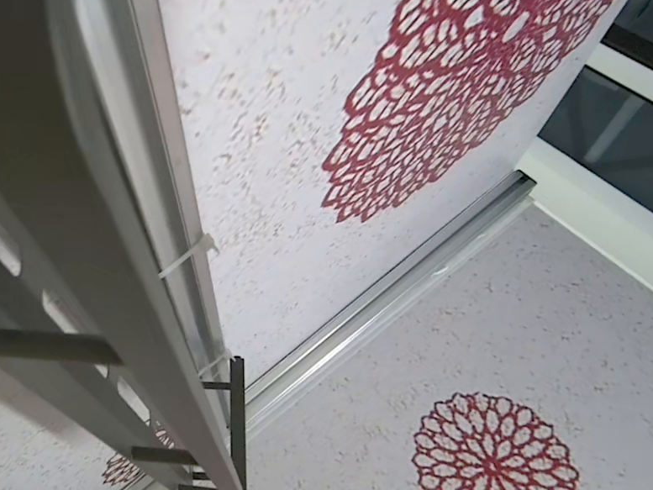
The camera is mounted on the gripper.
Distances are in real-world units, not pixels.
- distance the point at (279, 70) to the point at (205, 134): 0.051 m
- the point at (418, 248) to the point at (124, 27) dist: 0.734 m
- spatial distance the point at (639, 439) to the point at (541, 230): 0.265 m
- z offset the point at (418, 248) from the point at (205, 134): 0.574 m
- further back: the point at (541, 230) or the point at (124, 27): The point at (541, 230)
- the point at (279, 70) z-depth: 0.322 m
